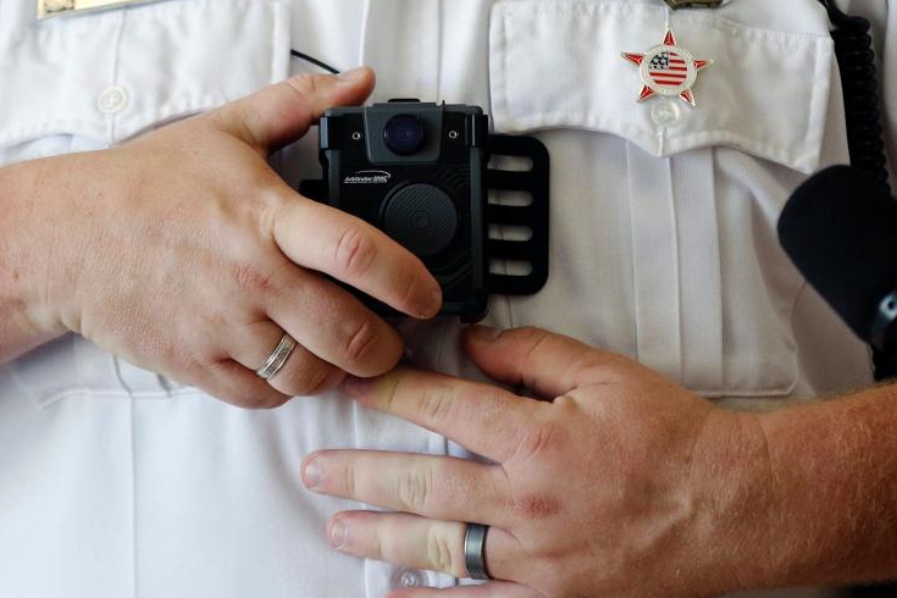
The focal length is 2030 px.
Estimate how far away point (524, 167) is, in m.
0.826
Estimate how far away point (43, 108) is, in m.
0.856
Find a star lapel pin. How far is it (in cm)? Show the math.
Location: (668, 70)
Endpoints: (620, 55), (697, 79)
Apparent size = sqrt((697 - 620)**2 + (79 - 55)**2) = 81 px
Physical size ~ 3.3 cm
Depth = focal length * physical size / apparent size = 2030 * 3.3 / 81 = 82.7 cm
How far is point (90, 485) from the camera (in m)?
0.839
